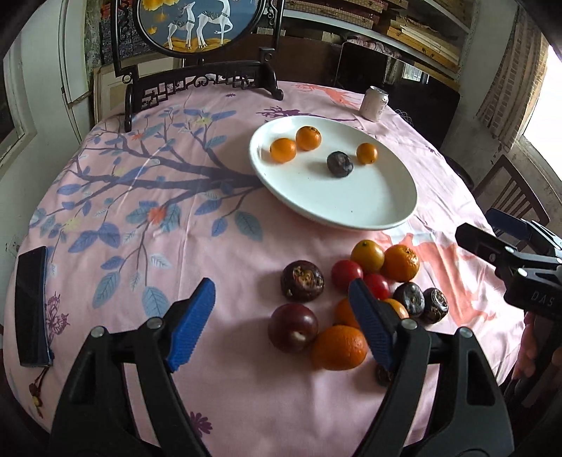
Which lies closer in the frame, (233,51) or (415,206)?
(415,206)

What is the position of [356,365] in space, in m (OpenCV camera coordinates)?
(0.057, 0.107, 0.129)

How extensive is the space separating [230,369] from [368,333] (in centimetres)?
12.1

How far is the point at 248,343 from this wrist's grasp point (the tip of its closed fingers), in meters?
0.077

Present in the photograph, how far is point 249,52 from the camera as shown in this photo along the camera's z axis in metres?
0.883

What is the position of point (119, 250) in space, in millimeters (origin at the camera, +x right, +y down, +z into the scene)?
(-178, 30, 187)

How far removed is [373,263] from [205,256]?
0.167m

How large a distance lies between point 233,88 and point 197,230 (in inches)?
18.73

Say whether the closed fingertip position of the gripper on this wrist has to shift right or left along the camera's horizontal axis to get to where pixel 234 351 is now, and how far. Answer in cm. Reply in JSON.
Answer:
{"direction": "left", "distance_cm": 3.8}

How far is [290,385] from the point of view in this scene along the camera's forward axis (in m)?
0.140

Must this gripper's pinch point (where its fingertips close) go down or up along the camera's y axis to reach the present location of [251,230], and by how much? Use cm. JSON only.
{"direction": "up", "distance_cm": 2.7}

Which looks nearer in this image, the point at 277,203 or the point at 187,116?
the point at 277,203

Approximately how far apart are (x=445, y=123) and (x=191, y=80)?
5.307 ft

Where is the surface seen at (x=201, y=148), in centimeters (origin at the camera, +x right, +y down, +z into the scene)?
(-12.7, -11.8, 31.1)

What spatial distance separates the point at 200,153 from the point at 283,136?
135 millimetres

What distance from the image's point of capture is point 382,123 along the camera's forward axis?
505mm

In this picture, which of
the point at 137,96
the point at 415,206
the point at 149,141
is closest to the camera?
the point at 415,206

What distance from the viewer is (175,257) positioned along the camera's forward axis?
19.7 centimetres

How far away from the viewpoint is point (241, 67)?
434 mm

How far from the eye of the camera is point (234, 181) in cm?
27.3

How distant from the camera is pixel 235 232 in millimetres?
227

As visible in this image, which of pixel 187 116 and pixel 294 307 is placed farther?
pixel 187 116

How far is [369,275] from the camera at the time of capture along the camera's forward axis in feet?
0.635

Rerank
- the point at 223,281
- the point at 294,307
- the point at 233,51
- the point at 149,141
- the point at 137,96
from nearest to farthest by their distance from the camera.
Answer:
the point at 294,307, the point at 223,281, the point at 149,141, the point at 137,96, the point at 233,51

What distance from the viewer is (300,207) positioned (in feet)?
0.704

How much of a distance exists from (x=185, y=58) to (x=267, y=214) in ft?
1.386

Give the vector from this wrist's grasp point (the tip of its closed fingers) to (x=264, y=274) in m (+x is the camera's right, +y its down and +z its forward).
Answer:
(-0.016, 0.014, 0.073)
